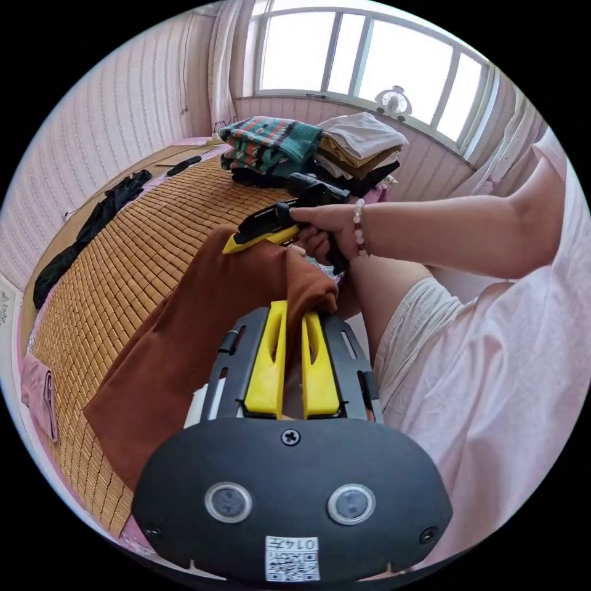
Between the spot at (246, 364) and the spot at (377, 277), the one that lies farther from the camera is the spot at (377, 277).
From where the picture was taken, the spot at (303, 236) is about 24.6 centimetres away.
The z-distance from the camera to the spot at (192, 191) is 53.2 centimetres.
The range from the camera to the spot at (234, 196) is 52.1 centimetres.
